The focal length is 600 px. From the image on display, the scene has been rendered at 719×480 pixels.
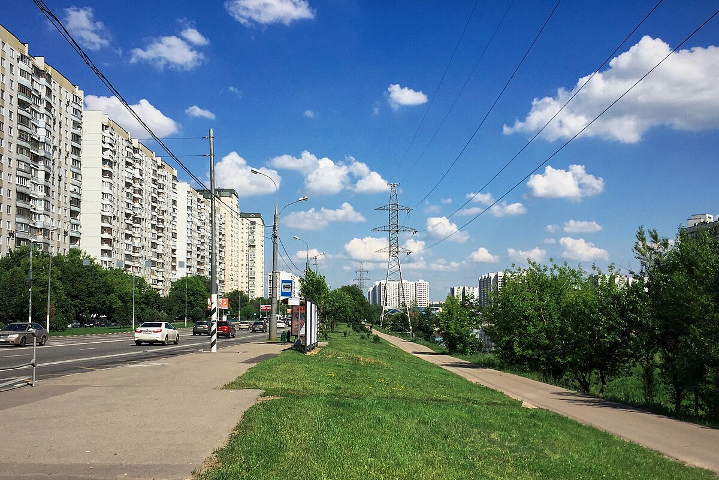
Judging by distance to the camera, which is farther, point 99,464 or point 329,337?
point 329,337

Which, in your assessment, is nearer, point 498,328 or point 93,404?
point 93,404

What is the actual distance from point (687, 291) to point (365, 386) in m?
8.34

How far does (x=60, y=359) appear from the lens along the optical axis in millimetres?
24547

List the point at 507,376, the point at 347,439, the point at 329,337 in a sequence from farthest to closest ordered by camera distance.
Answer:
the point at 329,337 → the point at 507,376 → the point at 347,439

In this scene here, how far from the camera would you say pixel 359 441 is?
26.1ft

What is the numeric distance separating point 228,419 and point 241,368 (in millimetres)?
10082

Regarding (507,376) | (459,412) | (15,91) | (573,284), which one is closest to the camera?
(459,412)

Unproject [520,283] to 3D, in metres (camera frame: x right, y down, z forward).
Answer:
(8.61, 2.31, 32.28)

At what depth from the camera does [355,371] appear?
19.7 metres

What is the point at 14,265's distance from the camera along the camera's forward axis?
220ft

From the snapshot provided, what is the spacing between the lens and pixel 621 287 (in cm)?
2186

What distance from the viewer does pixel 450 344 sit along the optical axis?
49625 mm

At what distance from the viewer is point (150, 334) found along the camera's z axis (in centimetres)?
3872

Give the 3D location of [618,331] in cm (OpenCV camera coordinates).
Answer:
(915, 324, 2134)

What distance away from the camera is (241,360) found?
23.4 m

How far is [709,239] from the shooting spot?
16.5 metres

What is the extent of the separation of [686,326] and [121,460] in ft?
47.6

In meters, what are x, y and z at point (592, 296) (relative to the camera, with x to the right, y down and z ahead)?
(9.73, 2.35, 25.22)

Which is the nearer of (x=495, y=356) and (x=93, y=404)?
(x=93, y=404)

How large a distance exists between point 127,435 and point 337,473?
11.9 ft

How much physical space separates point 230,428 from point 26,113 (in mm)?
77787

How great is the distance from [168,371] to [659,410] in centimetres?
1370
